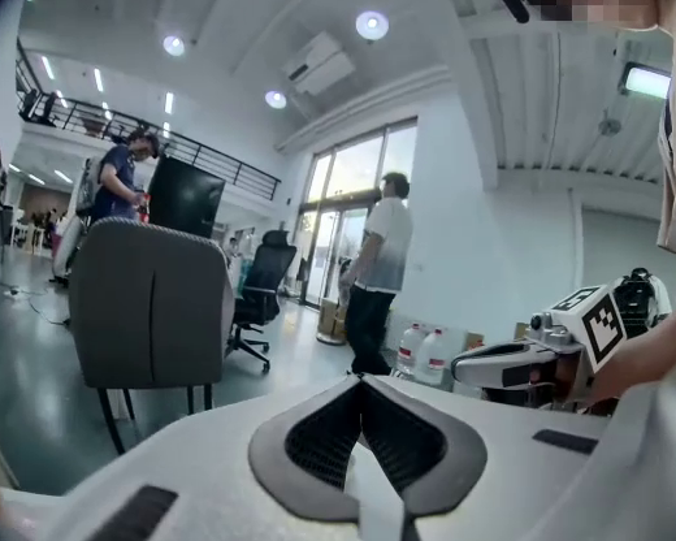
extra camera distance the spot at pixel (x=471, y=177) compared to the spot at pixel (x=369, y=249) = 0.94 metres
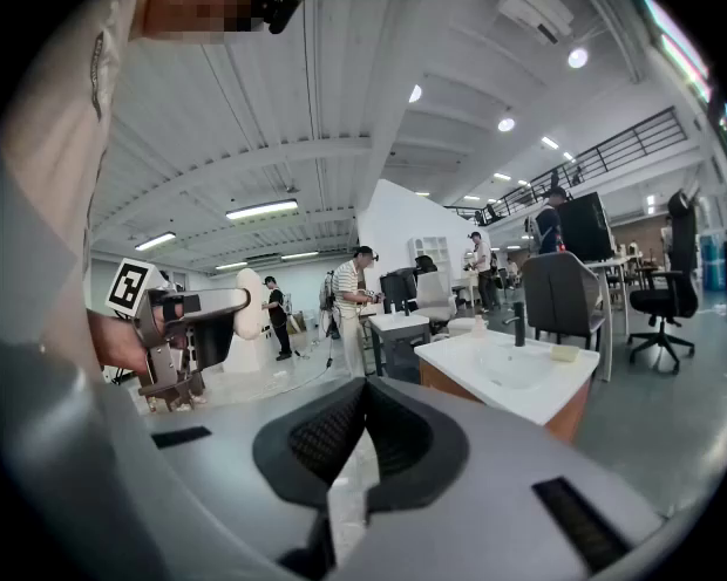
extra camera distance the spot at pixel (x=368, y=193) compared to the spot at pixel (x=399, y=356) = 0.99 metres
